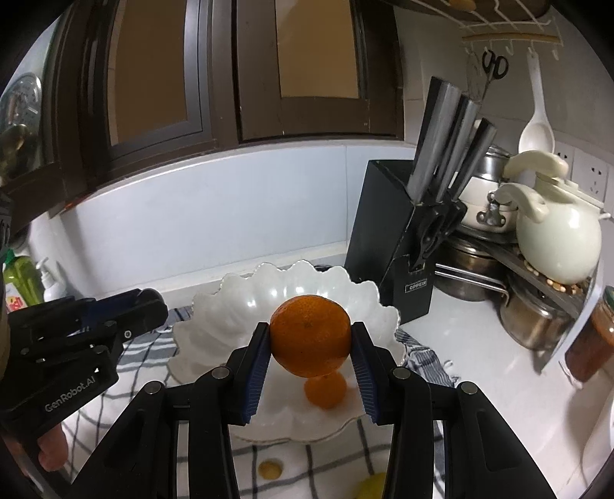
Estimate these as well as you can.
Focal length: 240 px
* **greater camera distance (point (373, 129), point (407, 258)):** Point (373, 129)
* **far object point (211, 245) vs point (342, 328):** Point (211, 245)
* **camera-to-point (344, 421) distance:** 18cm
